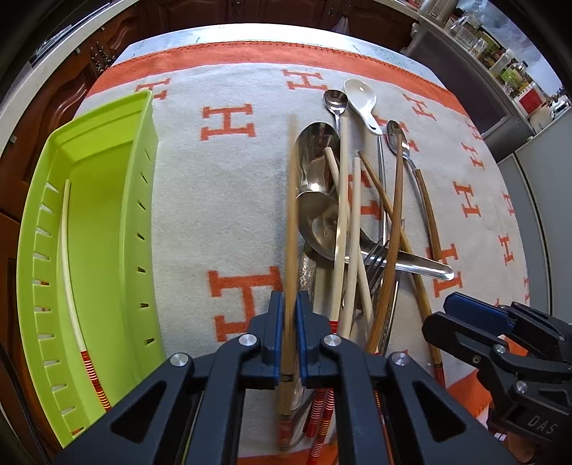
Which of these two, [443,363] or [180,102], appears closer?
[443,363]

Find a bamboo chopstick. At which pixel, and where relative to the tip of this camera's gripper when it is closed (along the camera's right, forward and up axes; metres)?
[291, 221], offset (0.004, -0.005, 0.047)

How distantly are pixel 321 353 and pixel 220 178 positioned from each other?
0.13m

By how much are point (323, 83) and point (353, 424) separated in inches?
11.01

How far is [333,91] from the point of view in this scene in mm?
184

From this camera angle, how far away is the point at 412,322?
5.71 inches

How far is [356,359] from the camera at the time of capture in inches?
2.64

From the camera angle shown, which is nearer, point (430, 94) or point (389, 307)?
point (389, 307)

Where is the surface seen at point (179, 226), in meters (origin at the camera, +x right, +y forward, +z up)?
(-0.071, 0.137, 0.011)

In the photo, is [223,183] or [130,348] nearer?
[130,348]

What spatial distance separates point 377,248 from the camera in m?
0.15

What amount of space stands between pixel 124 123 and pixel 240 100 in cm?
10.9

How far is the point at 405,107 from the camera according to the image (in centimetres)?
21.8

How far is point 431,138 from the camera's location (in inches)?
8.24

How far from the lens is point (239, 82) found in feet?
0.59

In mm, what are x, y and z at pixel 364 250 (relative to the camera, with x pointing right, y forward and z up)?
(55, 145, -5)

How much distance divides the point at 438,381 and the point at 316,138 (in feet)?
0.76

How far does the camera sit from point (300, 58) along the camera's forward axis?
0.21 m
